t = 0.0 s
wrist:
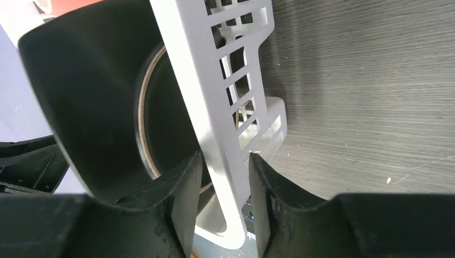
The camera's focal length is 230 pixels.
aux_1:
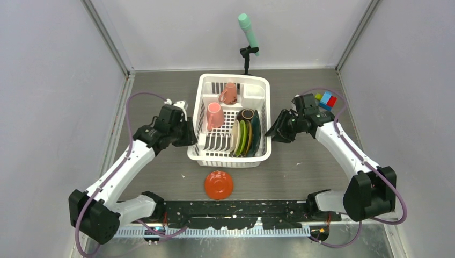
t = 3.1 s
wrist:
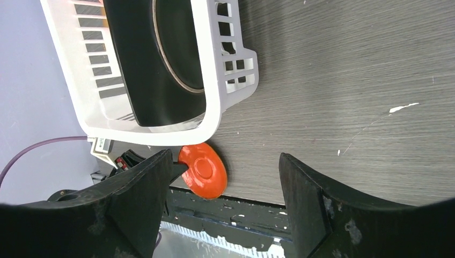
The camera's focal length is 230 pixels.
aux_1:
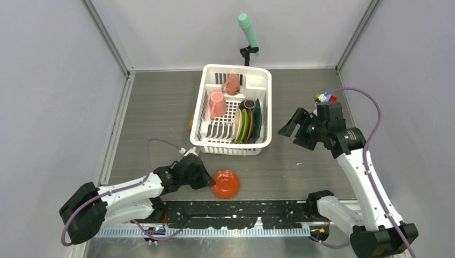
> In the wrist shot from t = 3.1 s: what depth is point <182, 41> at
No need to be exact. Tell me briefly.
Point <182, 41> sits 236 mm from the camera.
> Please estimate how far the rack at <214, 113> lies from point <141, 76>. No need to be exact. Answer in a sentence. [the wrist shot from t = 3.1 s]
The distance separating the rack at <214, 113> and point <141, 76> is roughly 73 mm.
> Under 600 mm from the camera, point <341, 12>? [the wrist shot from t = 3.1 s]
Yep.
